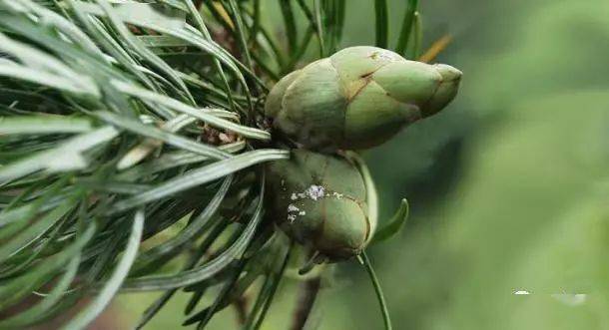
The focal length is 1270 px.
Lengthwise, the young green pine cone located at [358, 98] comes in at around 40 millimeters.
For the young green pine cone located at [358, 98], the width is 20 millimeters.
